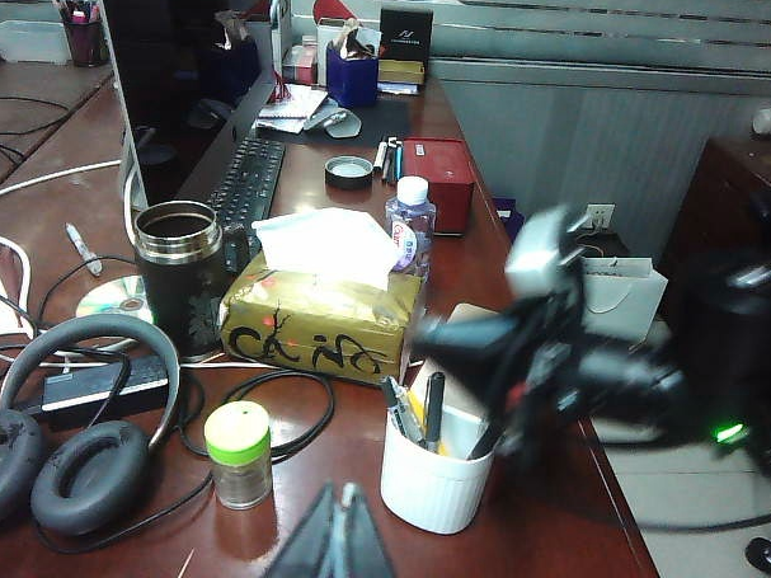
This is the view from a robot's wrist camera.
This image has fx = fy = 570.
1. How far apart sideways are the gripper tips and the pen holder located at (438, 475), and in what direction?
(A) 4.1 cm right
(B) 4.1 cm left
(A)
2. The pen holder located at (438, 475) — how far ahead of the fingertips along the approach axis?
(A) 16.0 cm
(B) 10.4 cm
(C) 24.5 cm
(C)
